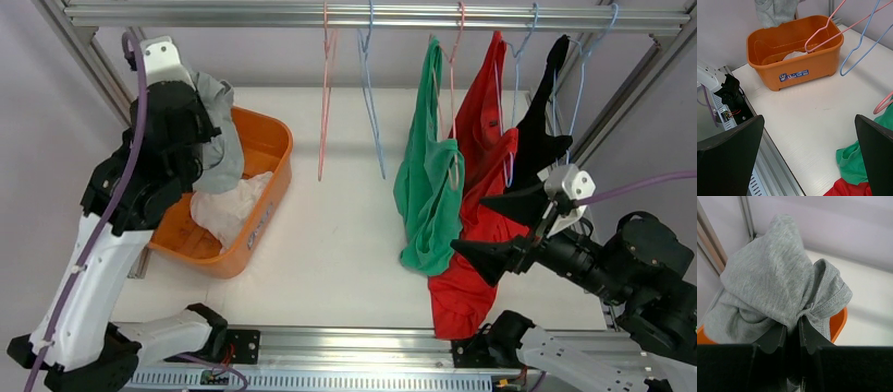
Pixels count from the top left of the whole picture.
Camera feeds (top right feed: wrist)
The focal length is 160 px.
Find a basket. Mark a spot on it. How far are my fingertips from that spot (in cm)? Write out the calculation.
Where the fingertips would meet: pixel (808, 118), depth ≈ 14.9 cm
Basket: pixel (817, 57), depth ≈ 59.2 cm
Ahead = object depth − fingertip depth = 59.2 − 14.9 = 44.3 cm
Right of the fingertips ≈ 2.9 cm
Down from the fingertips ≈ -17.5 cm
Total distance = √(ahead² + right² + down²) = √(44.3² + 2.9² + (-17.5)²) = 47.7 cm
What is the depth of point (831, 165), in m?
0.504
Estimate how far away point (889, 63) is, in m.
0.740
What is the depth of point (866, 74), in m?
0.714
